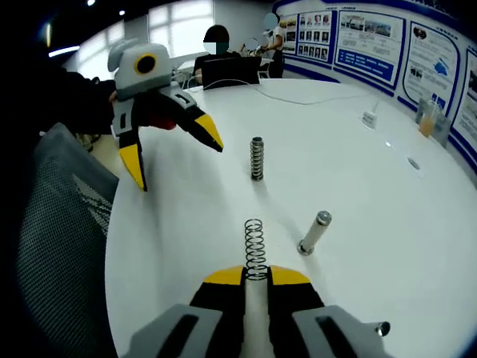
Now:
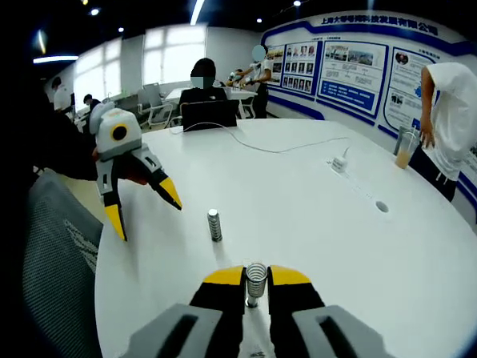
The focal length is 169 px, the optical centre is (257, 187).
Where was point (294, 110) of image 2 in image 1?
[311, 78]
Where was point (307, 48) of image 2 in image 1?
[321, 17]
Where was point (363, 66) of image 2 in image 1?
[381, 36]
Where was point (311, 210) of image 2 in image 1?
[351, 156]
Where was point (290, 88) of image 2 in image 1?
[306, 56]
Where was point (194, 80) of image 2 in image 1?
[207, 47]
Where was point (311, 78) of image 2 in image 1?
[327, 46]
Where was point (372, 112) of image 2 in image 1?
[391, 83]
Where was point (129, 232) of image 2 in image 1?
[150, 184]
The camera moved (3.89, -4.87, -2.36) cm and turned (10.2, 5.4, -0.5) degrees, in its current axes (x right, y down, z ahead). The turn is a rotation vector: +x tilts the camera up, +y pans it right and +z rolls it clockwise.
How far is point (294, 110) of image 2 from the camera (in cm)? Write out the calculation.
In image 1: (311, 78)
Lens distortion: too large to triangulate
Depth by eye ≈ 314.6 cm
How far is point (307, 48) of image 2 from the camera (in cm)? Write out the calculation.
In image 1: (321, 17)
Lens distortion: too large to triangulate
Depth by eye ≈ 219.9 cm
